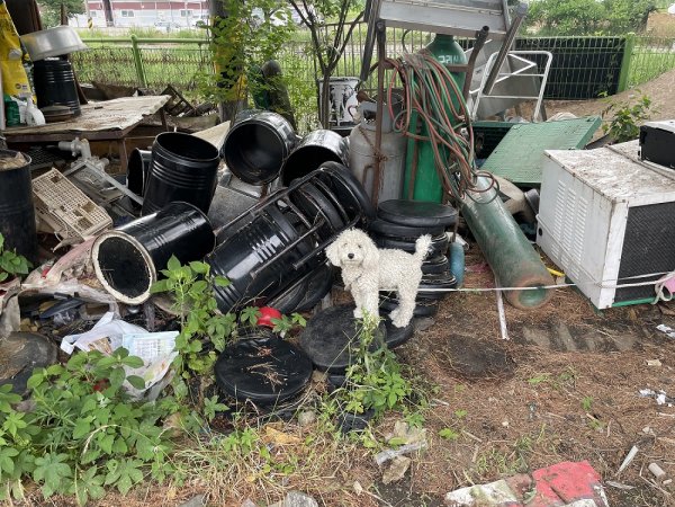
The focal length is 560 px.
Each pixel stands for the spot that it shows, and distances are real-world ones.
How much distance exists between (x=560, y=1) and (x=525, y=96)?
630 inches

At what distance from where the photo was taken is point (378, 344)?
3.20m

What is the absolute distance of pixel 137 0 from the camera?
51.1 metres

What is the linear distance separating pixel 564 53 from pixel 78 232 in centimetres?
925

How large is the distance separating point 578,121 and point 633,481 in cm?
370

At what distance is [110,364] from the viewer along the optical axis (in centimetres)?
271

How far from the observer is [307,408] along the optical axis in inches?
115

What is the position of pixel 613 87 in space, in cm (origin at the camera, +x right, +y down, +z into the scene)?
(508, -305, 1032)

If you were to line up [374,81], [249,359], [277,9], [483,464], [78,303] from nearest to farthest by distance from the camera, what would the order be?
[483,464]
[249,359]
[78,303]
[277,9]
[374,81]

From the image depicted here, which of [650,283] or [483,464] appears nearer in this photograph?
[483,464]

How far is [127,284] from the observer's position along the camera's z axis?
3.52 meters

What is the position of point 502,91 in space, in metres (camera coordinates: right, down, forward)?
(2.15, -2.11, 7.32)

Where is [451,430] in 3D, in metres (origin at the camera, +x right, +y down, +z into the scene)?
(0.57, 0.89, 2.80)

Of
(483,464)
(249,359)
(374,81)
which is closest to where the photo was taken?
(483,464)

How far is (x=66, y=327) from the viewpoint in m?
3.67

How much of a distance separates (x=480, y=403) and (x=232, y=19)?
499 cm

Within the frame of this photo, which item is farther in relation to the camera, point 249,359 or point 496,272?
point 496,272

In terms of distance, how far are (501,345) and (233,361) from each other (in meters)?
1.67

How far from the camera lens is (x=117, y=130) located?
5.13 m

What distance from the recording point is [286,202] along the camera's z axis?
12.2 feet

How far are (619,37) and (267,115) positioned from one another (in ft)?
26.1

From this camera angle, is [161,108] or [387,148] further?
[161,108]

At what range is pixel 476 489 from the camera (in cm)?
249
